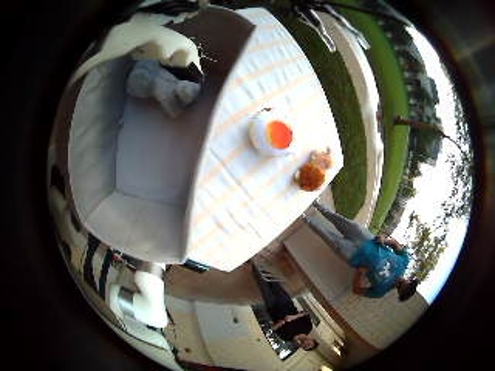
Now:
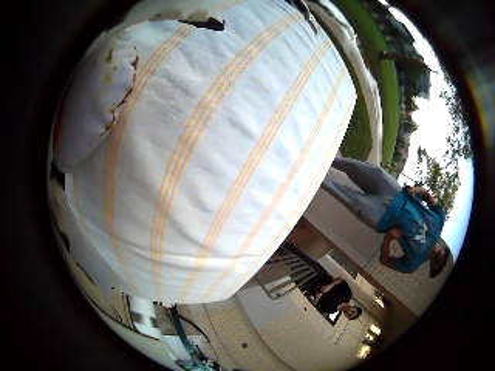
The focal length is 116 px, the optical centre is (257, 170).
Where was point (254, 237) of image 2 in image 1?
[285, 212]
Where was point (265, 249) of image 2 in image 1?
[283, 225]
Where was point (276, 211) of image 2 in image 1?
[296, 203]
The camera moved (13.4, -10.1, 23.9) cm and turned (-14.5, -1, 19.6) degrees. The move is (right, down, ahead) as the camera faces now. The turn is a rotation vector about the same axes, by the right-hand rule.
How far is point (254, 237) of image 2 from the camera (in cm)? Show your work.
In image 1: (285, 212)
Lens distortion: small
Without the rotation = (285, 212) rotated by (14.5, 1, -19.6) degrees = (293, 170)
Parallax in y = 170 - 237 = -67 px
Pixels from centre = 170 - 170 = 0 px
Depth = (focal length · move down - pixels from centre · move ahead) / parallax = (116 · (-10.1) - 0 · 23.9) / (-67) = (-1171.6 - 0) / (-67) = -1171.6 / (-67) = 17.5 cm
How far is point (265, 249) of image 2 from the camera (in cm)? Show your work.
In image 1: (283, 225)
Lens distortion: too large to triangulate
Depth by eye ≈ 20.2 cm
